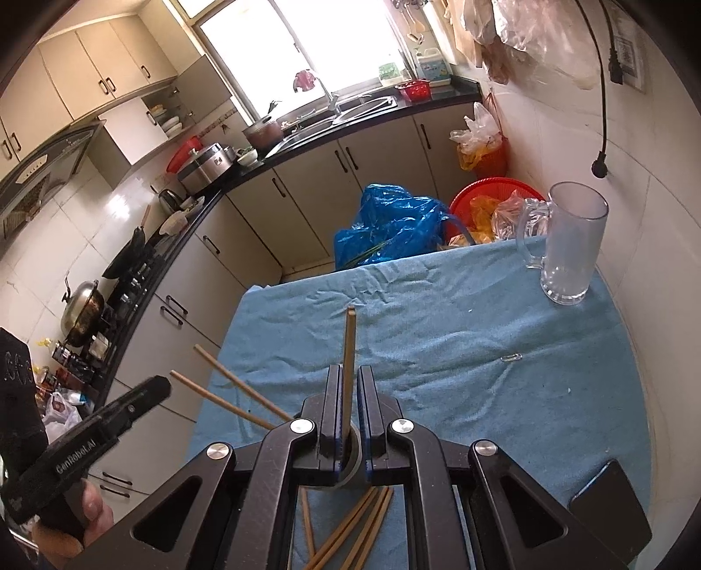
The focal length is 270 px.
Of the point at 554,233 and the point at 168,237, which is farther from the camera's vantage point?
the point at 168,237

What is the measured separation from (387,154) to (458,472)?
129.7 centimetres

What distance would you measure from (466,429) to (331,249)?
1481mm

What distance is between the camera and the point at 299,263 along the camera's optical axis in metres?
1.787

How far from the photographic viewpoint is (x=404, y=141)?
3.443 feet

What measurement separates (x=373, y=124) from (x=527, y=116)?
2.257 ft

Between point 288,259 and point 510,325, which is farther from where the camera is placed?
point 288,259

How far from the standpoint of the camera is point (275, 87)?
1337mm

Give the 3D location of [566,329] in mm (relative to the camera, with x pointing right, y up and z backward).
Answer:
(288, -34, -263)

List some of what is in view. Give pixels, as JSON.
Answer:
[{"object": "cup", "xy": [353, 455]}, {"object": "clear glass mug", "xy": [570, 245]}, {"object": "dark phone", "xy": [610, 504]}]

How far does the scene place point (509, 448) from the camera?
0.727ft

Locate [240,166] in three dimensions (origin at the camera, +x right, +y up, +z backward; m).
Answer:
(-0.645, 0.836, -1.411)

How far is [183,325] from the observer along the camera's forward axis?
102.0cm

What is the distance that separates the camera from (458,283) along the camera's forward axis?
385 mm

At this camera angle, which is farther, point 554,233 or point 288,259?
point 288,259

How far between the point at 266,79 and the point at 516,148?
1.597 m

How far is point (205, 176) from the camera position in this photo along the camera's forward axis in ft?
4.051

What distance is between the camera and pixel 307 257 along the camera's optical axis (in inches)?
67.97
